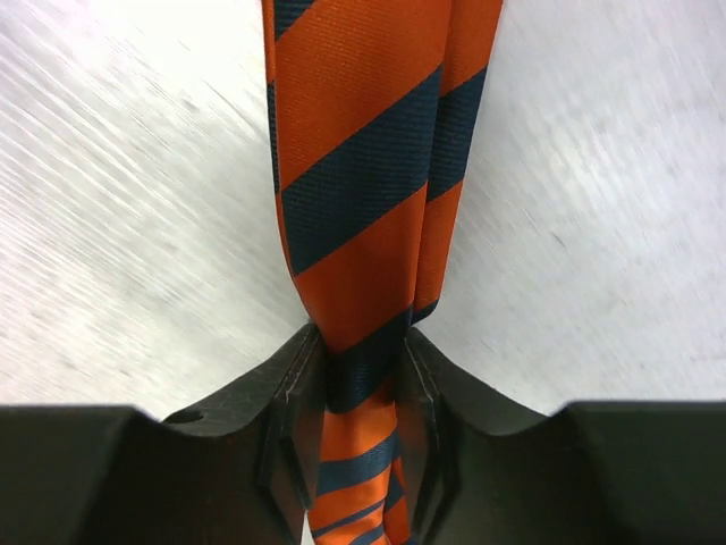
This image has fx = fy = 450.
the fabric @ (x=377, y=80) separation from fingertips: 8 centimeters
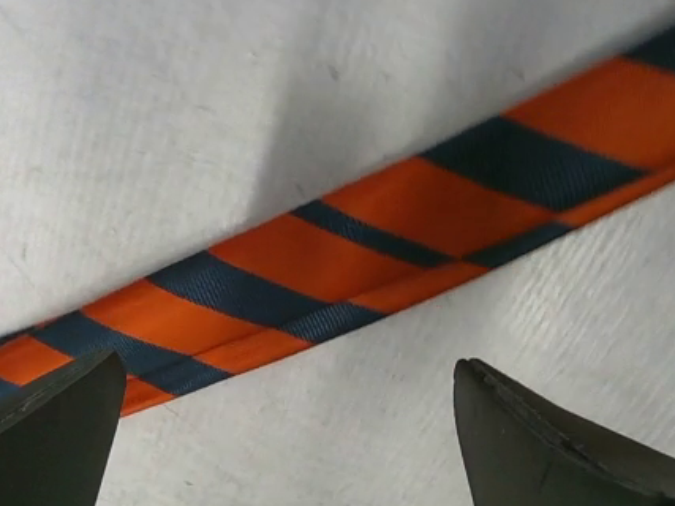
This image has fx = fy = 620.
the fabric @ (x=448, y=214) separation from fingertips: 8 centimeters
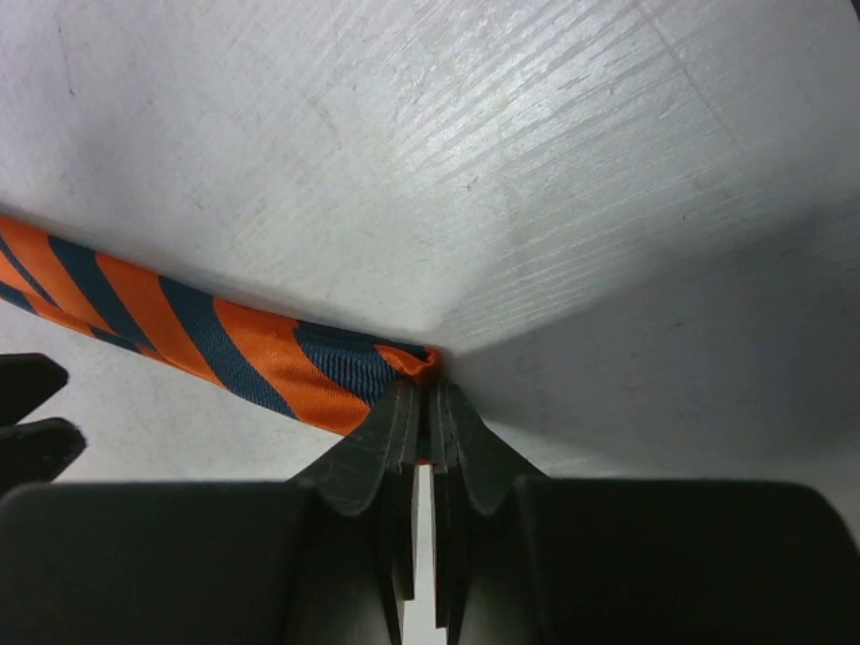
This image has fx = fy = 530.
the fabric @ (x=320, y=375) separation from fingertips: 3 centimeters
